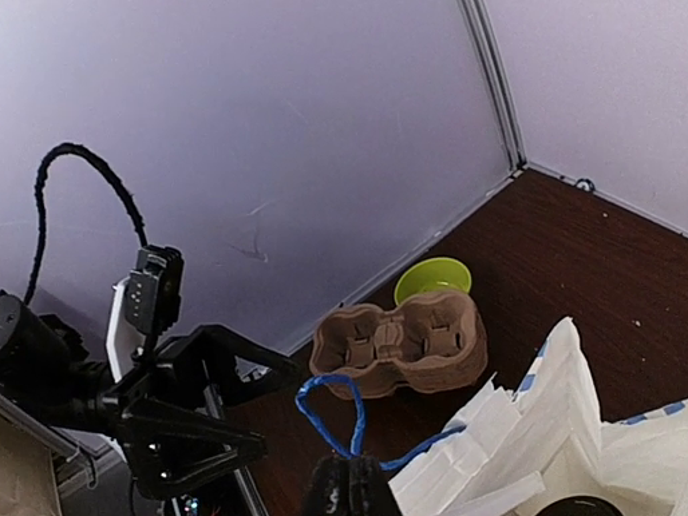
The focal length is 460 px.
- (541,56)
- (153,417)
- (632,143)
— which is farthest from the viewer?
(541,56)

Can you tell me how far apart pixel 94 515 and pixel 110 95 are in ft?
2.228

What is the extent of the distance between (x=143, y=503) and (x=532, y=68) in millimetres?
949

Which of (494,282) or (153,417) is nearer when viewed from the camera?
(153,417)

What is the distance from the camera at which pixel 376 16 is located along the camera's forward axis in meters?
0.615

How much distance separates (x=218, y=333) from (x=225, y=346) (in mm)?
12

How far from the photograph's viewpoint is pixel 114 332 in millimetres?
262

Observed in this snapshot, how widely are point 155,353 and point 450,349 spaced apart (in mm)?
355

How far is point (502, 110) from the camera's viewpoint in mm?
783

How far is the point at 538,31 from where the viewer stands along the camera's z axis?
1.951 ft

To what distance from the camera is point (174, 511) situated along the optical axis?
0.582 metres

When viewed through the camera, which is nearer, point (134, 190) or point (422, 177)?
point (134, 190)

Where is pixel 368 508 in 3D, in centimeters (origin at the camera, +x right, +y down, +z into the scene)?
(0.4, 4.4, 7.2)

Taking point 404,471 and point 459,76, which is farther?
point 459,76

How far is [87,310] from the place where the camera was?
23.95 inches

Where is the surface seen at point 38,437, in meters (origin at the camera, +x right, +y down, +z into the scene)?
(-0.528, 0.321, 0.625)

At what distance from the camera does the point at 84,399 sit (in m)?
0.278

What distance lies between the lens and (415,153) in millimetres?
759

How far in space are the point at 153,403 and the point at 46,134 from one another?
0.437 metres

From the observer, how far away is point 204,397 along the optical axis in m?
0.333

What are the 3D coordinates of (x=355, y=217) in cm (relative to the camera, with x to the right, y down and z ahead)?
(1.9, -6.8, 75.8)

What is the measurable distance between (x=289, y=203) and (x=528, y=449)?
0.491 meters

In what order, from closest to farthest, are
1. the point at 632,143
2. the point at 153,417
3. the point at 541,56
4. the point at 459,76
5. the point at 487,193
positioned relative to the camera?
the point at 153,417 < the point at 632,143 < the point at 541,56 < the point at 459,76 < the point at 487,193
